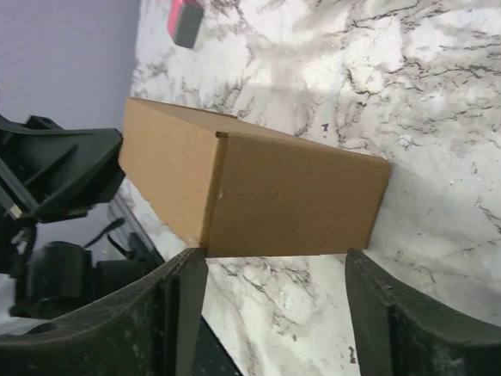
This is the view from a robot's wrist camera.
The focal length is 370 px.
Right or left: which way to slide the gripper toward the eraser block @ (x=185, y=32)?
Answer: left
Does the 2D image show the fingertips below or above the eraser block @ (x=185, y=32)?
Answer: below
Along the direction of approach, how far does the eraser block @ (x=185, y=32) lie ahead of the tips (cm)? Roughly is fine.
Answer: around 32 cm
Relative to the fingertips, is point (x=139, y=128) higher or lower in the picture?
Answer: higher
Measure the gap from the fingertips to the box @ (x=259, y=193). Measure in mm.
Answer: around 26 mm
